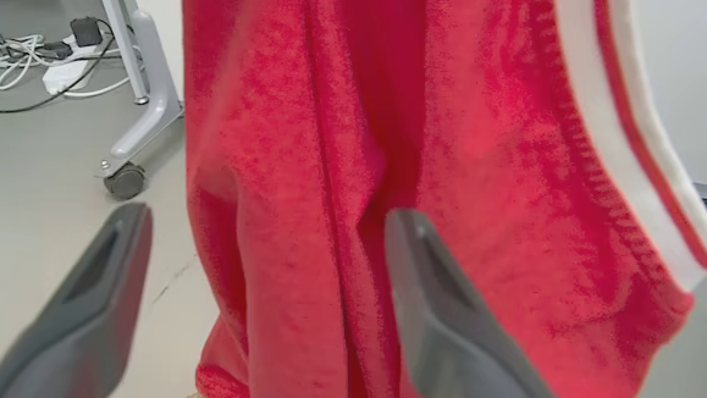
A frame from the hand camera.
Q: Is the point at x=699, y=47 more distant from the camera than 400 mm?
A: yes
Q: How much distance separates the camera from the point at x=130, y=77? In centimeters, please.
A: around 113.6 cm
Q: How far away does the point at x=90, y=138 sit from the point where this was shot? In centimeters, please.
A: around 106.7 cm
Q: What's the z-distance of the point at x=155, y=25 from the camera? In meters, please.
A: around 0.906 m
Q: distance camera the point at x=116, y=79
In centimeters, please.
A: around 124.1 cm
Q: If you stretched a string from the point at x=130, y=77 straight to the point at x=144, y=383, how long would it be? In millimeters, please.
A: around 689 mm
